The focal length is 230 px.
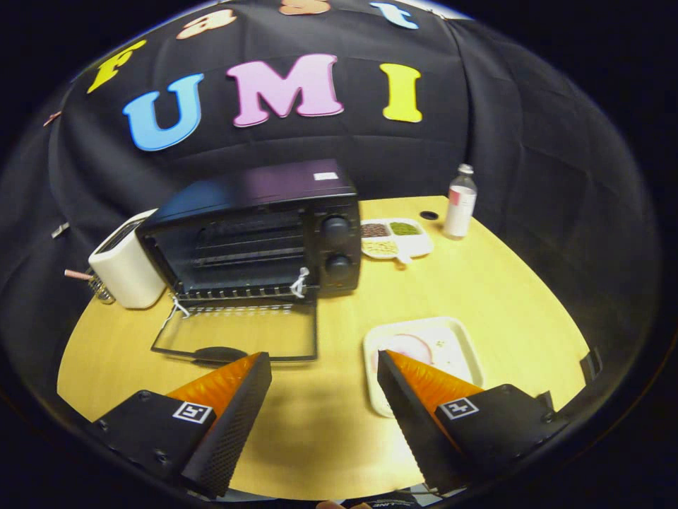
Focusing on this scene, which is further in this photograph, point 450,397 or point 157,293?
point 157,293

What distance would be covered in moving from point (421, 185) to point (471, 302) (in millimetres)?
696

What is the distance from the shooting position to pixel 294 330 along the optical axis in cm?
32.6

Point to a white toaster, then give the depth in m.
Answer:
(127, 268), 0.287 m

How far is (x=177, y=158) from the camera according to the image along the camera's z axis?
58.0 centimetres

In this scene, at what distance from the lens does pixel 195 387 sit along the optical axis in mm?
80

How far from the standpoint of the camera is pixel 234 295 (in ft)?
1.099

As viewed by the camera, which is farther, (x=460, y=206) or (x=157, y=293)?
(x=460, y=206)

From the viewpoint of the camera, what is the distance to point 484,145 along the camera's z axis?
0.749 meters

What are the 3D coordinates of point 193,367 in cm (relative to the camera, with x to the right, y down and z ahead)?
(-21.1, 19.1, 25.2)

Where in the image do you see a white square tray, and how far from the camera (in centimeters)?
(448, 346), 27.9 centimeters

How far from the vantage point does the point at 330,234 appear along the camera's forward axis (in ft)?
0.917

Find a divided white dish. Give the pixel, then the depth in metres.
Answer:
(397, 239), 0.501 metres

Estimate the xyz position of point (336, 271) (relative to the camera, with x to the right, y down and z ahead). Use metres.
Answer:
(-0.003, 0.028, 0.326)

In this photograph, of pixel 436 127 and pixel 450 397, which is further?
pixel 436 127

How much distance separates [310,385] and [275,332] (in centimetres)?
11.2

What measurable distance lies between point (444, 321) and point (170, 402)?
13.61 inches

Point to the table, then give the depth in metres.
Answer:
[314, 431], 0.186 metres

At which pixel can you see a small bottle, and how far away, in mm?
[460, 202], 441 mm

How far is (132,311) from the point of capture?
34.5cm

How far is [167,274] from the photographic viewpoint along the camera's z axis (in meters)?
0.303

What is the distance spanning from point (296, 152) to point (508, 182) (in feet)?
2.831
